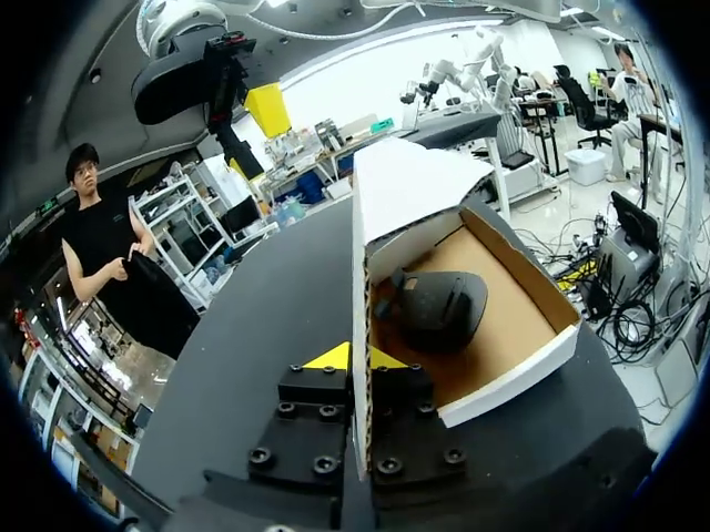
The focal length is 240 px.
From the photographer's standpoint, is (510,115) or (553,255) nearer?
(553,255)

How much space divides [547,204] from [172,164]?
191.04 inches

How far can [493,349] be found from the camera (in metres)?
0.150

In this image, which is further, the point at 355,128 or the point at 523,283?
the point at 355,128

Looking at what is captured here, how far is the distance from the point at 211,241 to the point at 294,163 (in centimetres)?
234.0

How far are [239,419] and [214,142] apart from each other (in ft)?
16.964

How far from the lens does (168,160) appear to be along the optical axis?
122.54 inches

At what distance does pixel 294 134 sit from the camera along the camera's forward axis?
4.227 metres

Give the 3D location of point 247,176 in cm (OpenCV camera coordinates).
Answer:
(-10.7, -8.3, 20.3)

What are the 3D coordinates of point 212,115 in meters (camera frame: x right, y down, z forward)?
(-0.153, -0.153, 0.178)

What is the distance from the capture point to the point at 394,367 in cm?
8.7

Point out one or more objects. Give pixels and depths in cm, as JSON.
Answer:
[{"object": "stand", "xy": [437, 309], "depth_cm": 17.7}]

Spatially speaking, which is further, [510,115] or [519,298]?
[510,115]

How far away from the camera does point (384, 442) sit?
5.1 centimetres

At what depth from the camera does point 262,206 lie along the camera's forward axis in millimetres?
4164

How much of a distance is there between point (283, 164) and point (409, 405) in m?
5.143

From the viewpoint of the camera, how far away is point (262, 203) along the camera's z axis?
4225mm

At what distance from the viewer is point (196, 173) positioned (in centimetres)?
316.9
